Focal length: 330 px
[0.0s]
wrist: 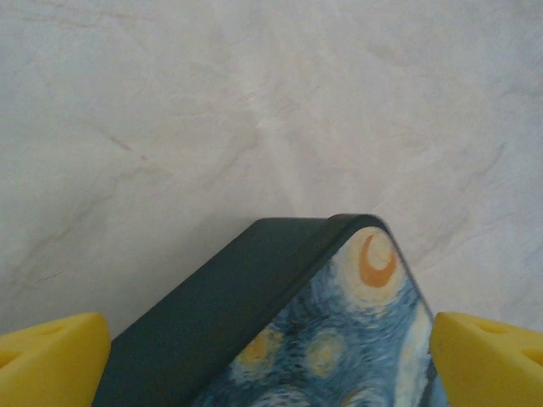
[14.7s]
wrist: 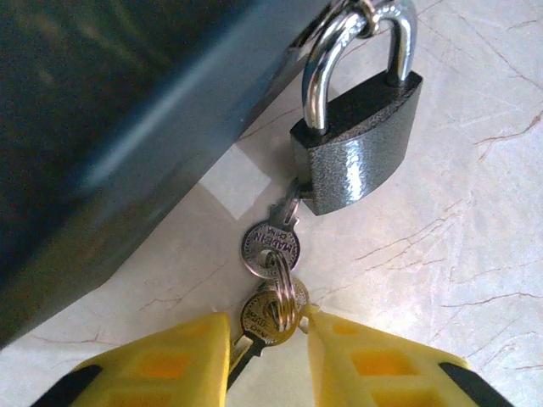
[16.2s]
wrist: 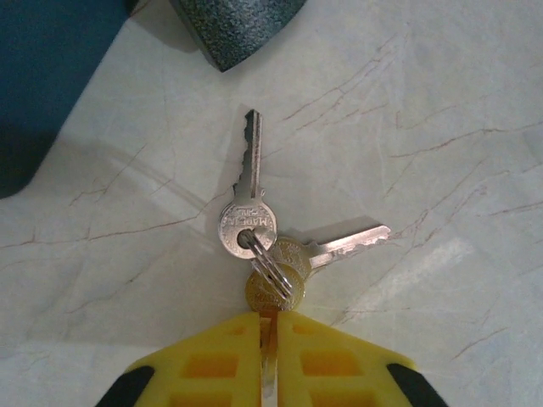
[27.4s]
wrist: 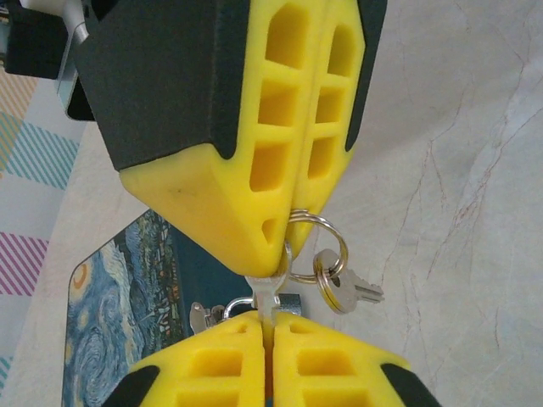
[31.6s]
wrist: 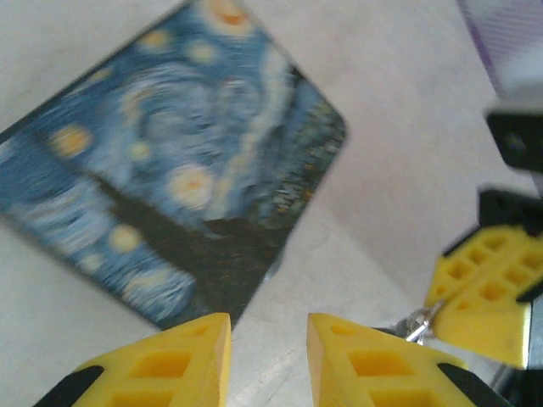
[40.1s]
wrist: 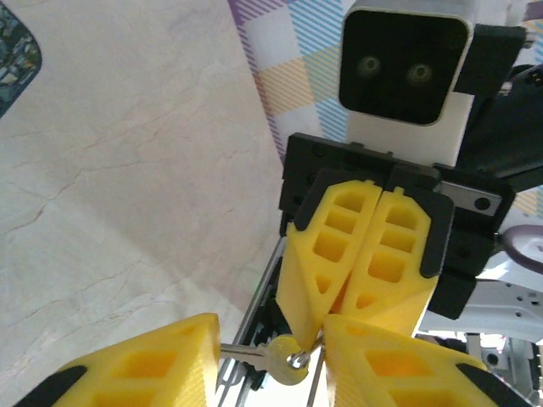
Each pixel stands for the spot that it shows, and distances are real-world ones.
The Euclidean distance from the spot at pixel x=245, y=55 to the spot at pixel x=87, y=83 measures 354 millimeters.
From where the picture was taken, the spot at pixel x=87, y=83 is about 259 millimeters away.
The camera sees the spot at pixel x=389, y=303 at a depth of 96 millimeters.
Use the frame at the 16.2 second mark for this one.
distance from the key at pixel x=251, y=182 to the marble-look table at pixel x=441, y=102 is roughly 58 millimeters
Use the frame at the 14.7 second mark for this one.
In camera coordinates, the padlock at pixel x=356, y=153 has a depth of 74 millimeters.
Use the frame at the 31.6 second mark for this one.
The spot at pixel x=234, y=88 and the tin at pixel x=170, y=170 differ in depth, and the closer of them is the tin at pixel x=170, y=170.
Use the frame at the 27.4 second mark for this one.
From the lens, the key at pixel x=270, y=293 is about 85 millimeters away.
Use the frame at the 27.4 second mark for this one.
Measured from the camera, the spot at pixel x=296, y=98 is 64 millimeters away.
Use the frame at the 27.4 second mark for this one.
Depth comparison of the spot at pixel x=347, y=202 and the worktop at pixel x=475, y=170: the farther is the spot at pixel x=347, y=202.
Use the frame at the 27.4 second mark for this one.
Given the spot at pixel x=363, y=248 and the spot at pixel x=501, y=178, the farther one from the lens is the spot at pixel x=363, y=248.
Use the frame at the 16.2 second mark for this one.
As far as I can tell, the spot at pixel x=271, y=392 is 95 millimeters from the camera.
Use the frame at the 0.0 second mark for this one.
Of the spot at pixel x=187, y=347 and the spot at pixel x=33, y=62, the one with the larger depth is the spot at pixel x=33, y=62.
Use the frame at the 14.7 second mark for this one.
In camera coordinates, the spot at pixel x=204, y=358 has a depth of 66 millimeters.
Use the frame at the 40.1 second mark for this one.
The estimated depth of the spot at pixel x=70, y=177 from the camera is 232 millimeters.
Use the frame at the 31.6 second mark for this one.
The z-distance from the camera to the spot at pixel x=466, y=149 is 451 millimeters.
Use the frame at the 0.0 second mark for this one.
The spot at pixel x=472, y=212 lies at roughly 293 millimeters from the camera.
